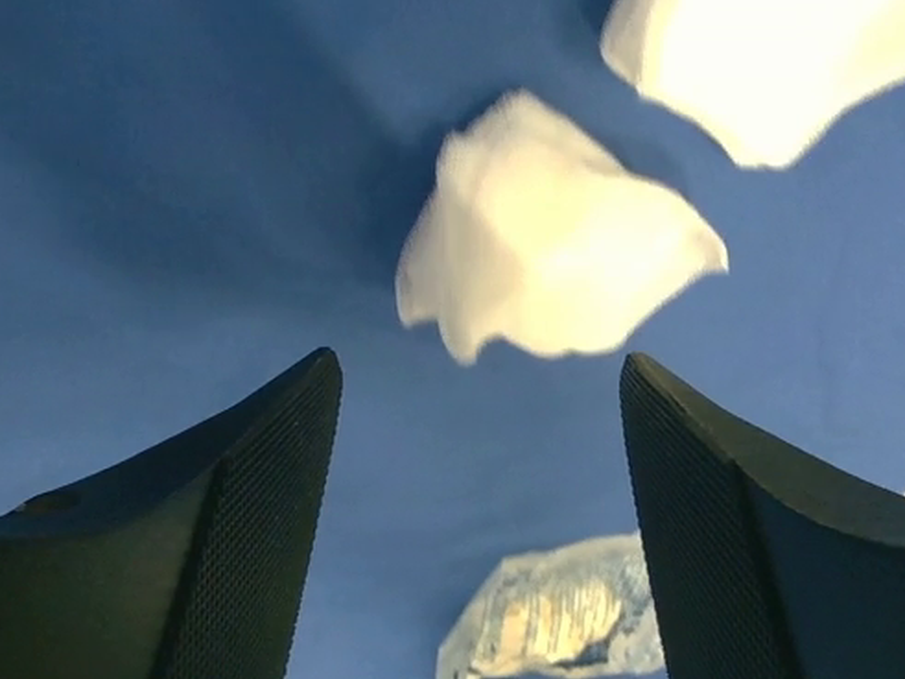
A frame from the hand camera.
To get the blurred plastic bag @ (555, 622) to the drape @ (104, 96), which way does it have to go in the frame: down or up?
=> Up.
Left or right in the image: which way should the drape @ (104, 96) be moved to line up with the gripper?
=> Right.
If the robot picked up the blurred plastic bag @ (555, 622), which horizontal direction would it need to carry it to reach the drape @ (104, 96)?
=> Left.
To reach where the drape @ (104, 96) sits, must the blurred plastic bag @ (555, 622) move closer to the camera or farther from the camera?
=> Closer.
